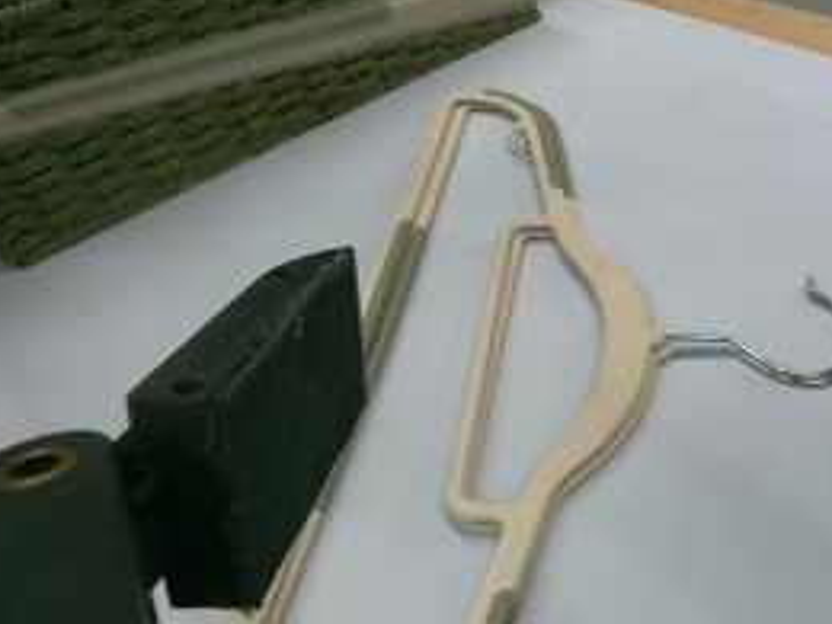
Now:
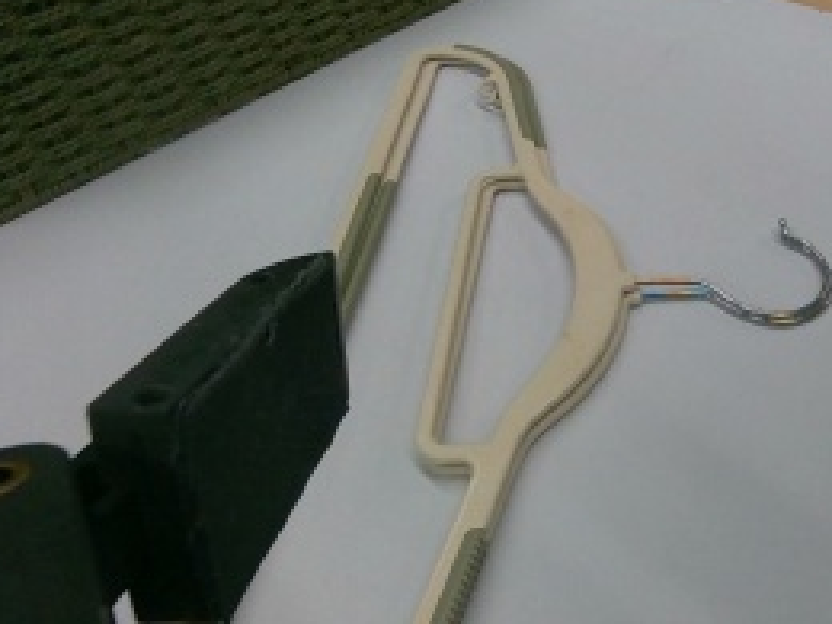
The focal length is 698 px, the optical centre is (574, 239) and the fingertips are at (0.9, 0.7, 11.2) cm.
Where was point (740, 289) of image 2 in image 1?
[769, 347]
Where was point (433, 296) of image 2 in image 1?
[463, 346]
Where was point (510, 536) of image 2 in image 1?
[541, 594]
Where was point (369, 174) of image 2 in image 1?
[400, 220]
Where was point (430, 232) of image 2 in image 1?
[460, 280]
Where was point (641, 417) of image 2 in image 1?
[671, 477]
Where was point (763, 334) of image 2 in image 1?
[793, 394]
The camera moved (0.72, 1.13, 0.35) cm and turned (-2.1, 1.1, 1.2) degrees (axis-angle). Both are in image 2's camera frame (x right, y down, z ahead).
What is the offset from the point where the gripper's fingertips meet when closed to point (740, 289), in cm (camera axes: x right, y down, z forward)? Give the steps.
In image 1: (769, 347)
Lens distortion: small
With the camera's turn undone = (769, 347) rotated by (2.1, -1.1, -1.2) degrees = (756, 317)
Shift in y = 317 − 289 = 28 px
Pixels from centre = 317 − 239 = 78 px
Depth = (focal length × move down − pixels from centre × move ahead) ÷ shift = (698 × 1.13 − 78 × 0.35) ÷ 28 = (788.74 − 27.3) ÷ 28 = 761.44 ÷ 28 = 27.2 cm
Right of the camera = (x − centre x) × depth ÷ focal length = (740 − 574) × 27.2 ÷ 698 = 6.5 cm
Down from the camera = (y − centre y) × depth ÷ focal length = (289 − 239) × 27.2 ÷ 698 = 1.9 cm
From the fingertips = (right, down, depth) − fingertips = (6.5, 1.9, 27.2) − (0.9, 0.7, 11.2) = (5.6, 1.2, 16.0) cm
Is that point where the fingertips would close? no
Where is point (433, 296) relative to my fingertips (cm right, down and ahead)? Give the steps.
In image 1: (463, 346)
Lens distortion: small
With the camera's turn undone = (463, 346) rotated by (2.1, -1.1, -1.2) degrees = (452, 323)
Shift in y = 323 − 296 = 27 px
Pixels from centre = 323 − 239 = 84 px
Depth = (focal length × move down − pixels from centre × move ahead) ÷ shift = (698 × 1.13 − 84 × 0.35) ÷ 27 = (788.74 − 29.4) ÷ 27 = 759.34 ÷ 27 = 28.1 cm
Right of the camera = (x − centre x) × depth ÷ focal length = (433 − 574) × 28.1 ÷ 698 = -5.7 cm
Down from the camera = (y − centre y) × depth ÷ focal length = (296 − 239) × 28.1 ÷ 698 = 2.3 cm
From the fingertips = (right, down, depth) − fingertips = (-5.7, 2.3, 28.1) − (0.9, 0.7, 11.2) = (-6.6, 1.6, 16.9) cm
Is that point where the fingertips would close? no
